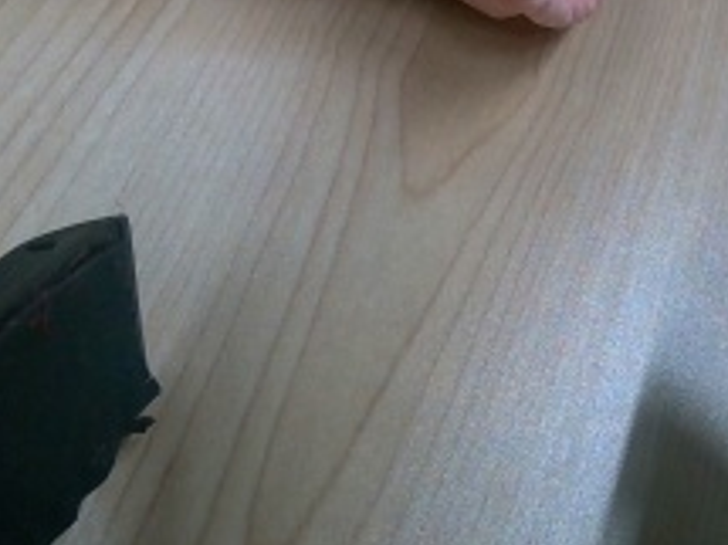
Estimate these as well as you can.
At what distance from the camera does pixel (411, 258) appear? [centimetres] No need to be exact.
about 11 cm
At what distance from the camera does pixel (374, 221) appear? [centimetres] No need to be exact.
about 11 cm
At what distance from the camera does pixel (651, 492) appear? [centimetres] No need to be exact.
about 10 cm
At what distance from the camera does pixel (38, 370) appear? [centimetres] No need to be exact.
about 7 cm
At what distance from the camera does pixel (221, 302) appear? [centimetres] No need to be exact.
about 11 cm
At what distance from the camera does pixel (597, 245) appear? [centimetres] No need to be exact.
about 11 cm
